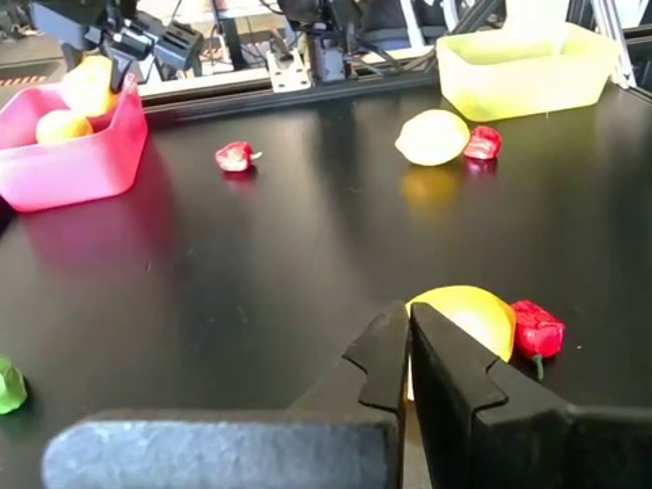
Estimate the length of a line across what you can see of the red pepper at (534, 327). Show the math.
Actual span ≈ 3.6 cm
Endpoints: (517, 302), (553, 355)
Span in the image = √((553 - 517)² + (355 - 302)²) = 64 px
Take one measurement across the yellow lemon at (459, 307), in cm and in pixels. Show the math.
Actual span ≈ 5.0 cm
Endpoints: (428, 291), (514, 335)
Span in the image = √((514 - 428)² + (335 - 291)²) = 97 px
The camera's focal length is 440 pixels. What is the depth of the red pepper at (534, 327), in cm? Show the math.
Depth = focal length × actual span / span in the image = 440 × 3.6 / 64 = 24.8 cm
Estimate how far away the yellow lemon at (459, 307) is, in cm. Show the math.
Depth = focal length × actual span / span in the image = 440 × 5.0 / 97 = 22.7 cm
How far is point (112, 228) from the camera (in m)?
0.397
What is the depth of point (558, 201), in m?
0.382
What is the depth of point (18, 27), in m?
4.276
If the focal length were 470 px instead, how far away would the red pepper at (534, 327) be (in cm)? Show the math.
Depth = focal length × actual span / span in the image = 470 × 3.6 / 64 = 26.4 cm
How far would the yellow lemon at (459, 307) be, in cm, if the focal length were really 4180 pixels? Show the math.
Depth = focal length × actual span / span in the image = 4180 × 5.0 / 97 = 215.5 cm
